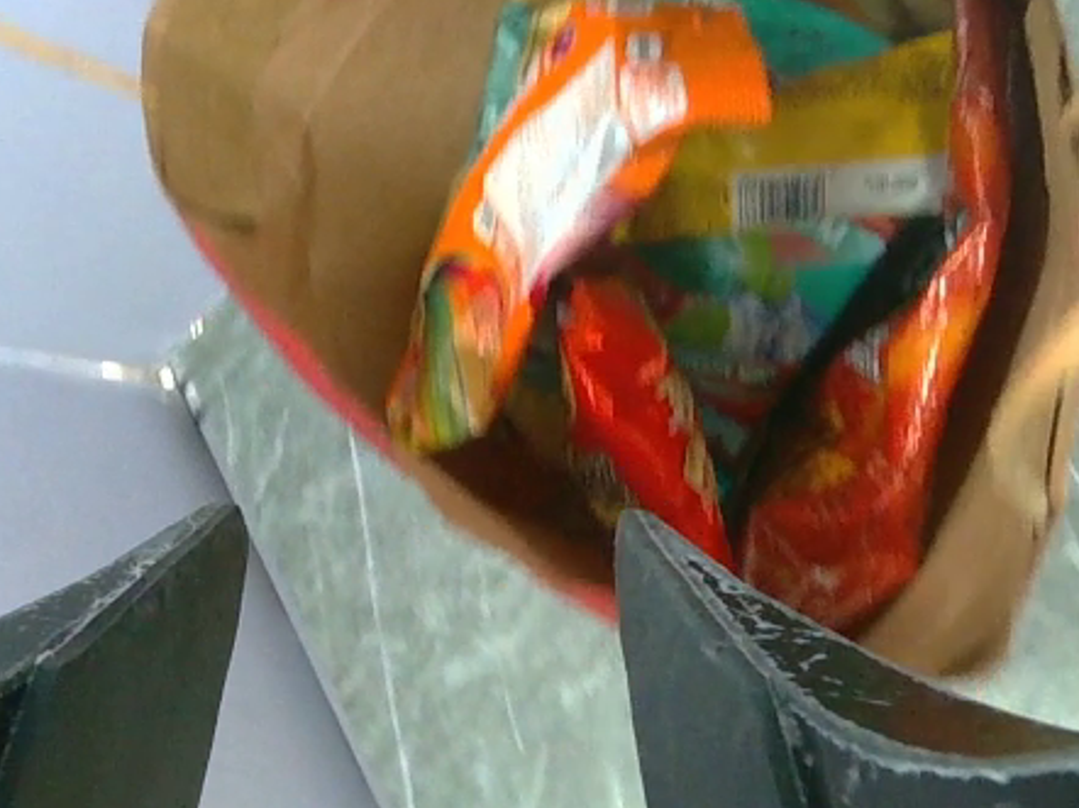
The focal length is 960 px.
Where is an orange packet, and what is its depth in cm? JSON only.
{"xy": [640, 72], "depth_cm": 26.1}
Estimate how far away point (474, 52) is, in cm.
41.5
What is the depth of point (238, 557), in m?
0.144
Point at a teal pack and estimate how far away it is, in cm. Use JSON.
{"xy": [801, 40], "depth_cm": 34.8}
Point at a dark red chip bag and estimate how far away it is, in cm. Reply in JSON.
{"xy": [640, 450], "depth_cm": 28.3}
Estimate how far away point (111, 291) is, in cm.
60.9
